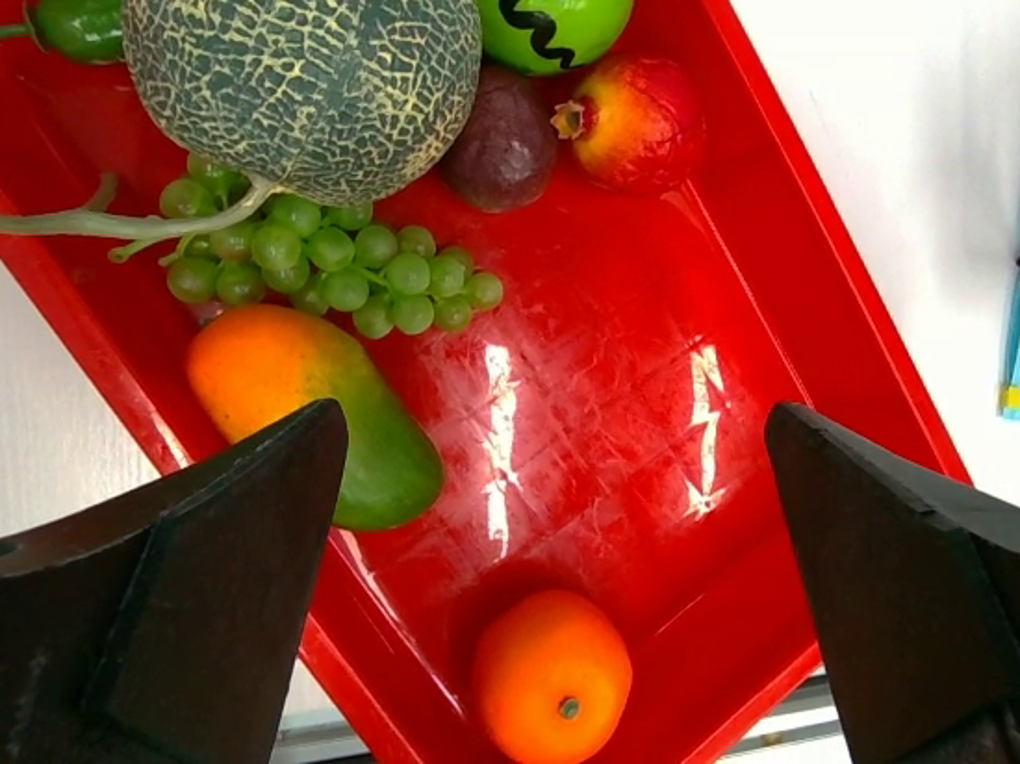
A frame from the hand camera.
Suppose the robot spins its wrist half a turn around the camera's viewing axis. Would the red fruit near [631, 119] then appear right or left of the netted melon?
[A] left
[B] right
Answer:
A
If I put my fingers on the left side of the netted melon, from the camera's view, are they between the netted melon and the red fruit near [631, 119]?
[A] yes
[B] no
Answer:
B
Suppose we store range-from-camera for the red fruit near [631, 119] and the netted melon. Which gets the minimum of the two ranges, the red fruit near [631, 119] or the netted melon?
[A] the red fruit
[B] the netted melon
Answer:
B
